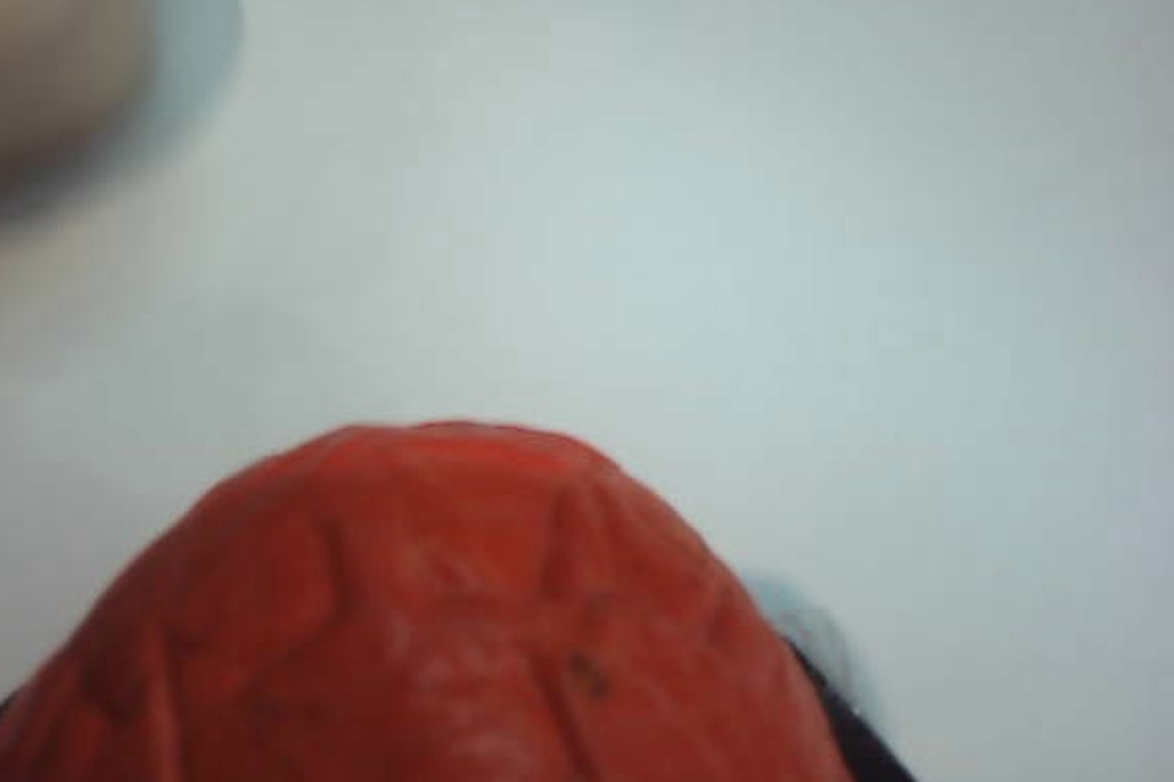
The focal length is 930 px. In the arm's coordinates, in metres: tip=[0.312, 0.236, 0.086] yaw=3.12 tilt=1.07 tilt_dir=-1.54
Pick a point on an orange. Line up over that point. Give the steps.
Orange: at (417, 629)
Spot straight below the gripper: (441, 657)
Error right in the picture: about 0.002 m
Error up in the picture: about -0.002 m
Picture right, in the arm's axes = (cos(yaw), sin(yaw)) = (cos(3.12), sin(3.12)) = (-1.000, 0.022)
Picture up, in the arm's axes = (-sin(yaw), cos(yaw)) = (-0.022, -1.000)
Move = error right * picture right + error up * picture up = 0.002 * (-1.000, 0.022) + (-0.002) * (-0.022, -1.000) = (-0.002, 0.002) m
Goal = tip + move = (0.312, 0.236) + (-0.002, 0.002) = (0.310, 0.238) m
Length of the move = sqrt((-0.002)^2 + 0.002^2) = 0.003 m
Lined up to begin with (within 0.02 m)? 0.003 < 0.02, so yes
